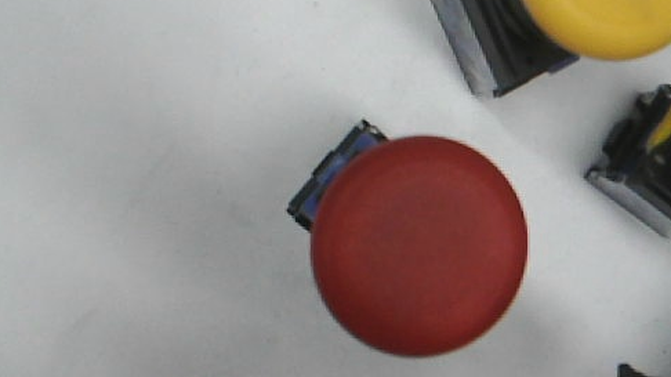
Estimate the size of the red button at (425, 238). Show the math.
True size ≈ 3.8 cm
Opposite edges: (341, 323), (496, 168)
Size in the image = √((496 − 341)² + (323 − 168)²) = 219 px
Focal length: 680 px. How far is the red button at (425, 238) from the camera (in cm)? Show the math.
Distance = focal length × true size ÷ size in the image = 680 × 3.8 ÷ 219 = 11.8 cm
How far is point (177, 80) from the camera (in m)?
0.174
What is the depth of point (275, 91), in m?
0.179
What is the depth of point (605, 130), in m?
0.197
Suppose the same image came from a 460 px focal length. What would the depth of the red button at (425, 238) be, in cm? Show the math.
Distance = focal length × true size ÷ size in the image = 460 × 3.8 ÷ 219 = 8.0 cm
